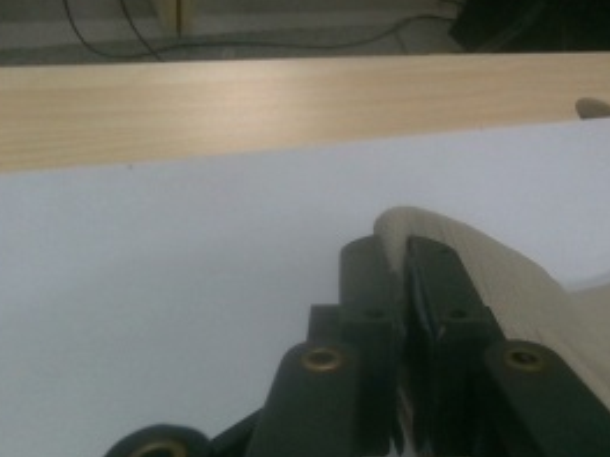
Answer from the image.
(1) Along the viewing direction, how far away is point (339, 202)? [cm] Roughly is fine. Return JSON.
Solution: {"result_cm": 25}
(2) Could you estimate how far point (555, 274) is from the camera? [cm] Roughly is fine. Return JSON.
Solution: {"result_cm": 24}
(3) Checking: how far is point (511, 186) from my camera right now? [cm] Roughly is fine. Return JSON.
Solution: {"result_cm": 28}
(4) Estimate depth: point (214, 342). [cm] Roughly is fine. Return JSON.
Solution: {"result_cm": 19}
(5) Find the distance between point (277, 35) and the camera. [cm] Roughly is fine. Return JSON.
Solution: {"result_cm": 155}
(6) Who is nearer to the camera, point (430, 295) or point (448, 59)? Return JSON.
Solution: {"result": "point (430, 295)"}
